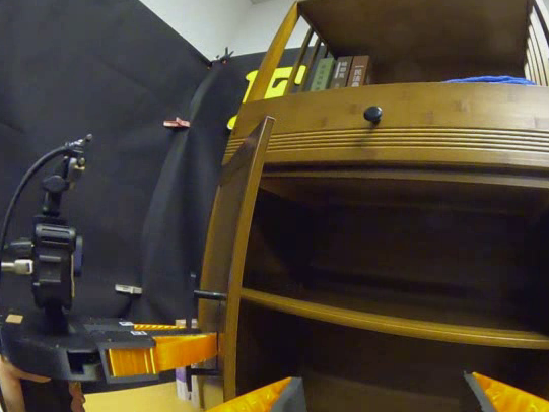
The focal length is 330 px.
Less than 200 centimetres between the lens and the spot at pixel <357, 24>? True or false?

true

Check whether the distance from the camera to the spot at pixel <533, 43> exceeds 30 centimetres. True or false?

true

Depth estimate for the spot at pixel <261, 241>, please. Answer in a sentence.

The spot at pixel <261, 241> sits about 67.3 centimetres away.

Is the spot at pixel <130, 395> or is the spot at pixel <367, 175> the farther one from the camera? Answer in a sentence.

That's the spot at pixel <130, 395>.

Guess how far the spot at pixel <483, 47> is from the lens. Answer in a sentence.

The camera is 66.3 centimetres from the spot at pixel <483, 47>.

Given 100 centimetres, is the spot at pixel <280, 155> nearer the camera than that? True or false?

true

